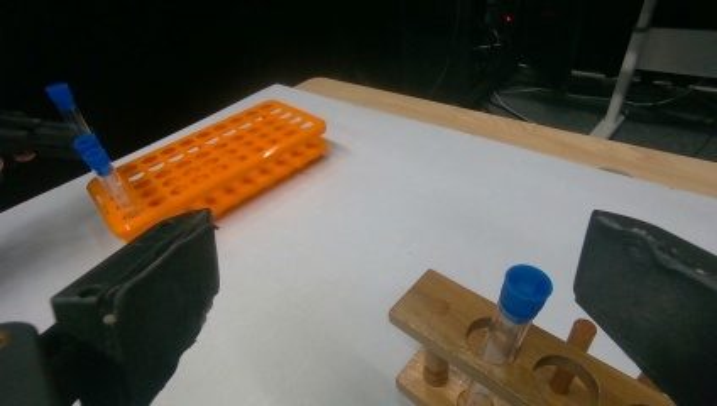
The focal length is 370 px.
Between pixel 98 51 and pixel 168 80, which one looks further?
pixel 168 80

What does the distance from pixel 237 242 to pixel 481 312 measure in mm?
256

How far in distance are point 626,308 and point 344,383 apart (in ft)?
0.669

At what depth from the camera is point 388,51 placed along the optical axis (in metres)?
1.633

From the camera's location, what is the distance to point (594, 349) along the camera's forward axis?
23.4 cm

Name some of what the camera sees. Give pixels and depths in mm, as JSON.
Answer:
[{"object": "wooden stand", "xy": [535, 366], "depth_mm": 149}]

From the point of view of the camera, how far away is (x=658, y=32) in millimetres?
1311

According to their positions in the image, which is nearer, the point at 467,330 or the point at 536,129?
the point at 467,330

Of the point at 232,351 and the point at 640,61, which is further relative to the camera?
the point at 640,61

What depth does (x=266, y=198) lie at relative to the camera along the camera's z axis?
1.336 feet

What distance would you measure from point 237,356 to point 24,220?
1.200 feet

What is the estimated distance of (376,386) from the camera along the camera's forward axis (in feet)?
0.769

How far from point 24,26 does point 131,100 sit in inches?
10.20

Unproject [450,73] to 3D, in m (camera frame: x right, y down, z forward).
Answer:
(0.407, -0.565, 1.606)

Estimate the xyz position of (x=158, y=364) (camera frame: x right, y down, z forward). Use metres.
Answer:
(-0.035, 0.029, 0.064)

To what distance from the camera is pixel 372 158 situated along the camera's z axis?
1.458ft

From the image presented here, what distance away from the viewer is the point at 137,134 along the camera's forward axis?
1.047 m

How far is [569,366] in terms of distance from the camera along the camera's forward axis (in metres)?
0.150
